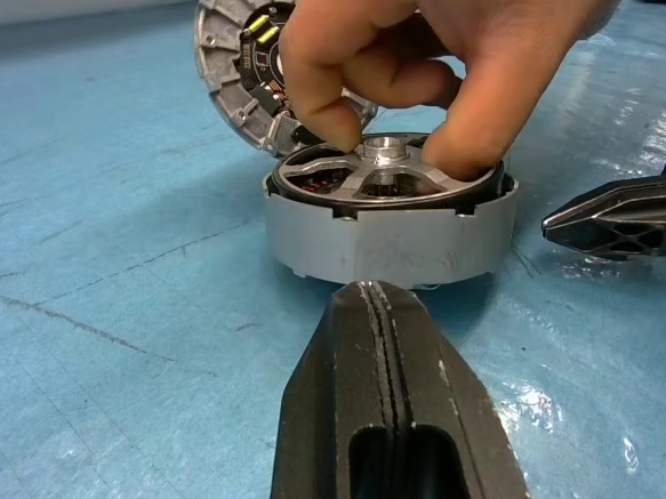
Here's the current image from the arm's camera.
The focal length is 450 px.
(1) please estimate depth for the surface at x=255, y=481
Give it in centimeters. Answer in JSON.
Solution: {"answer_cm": 12.2}
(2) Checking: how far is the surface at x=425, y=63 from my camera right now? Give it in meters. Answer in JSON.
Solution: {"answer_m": 0.181}
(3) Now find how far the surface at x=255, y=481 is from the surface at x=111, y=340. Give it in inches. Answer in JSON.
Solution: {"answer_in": 2.9}
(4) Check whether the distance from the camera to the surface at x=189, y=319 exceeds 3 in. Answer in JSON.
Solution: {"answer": true}
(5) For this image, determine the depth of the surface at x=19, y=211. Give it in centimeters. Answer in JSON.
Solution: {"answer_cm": 21.9}
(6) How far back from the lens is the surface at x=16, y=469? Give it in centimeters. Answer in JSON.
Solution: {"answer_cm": 12.2}
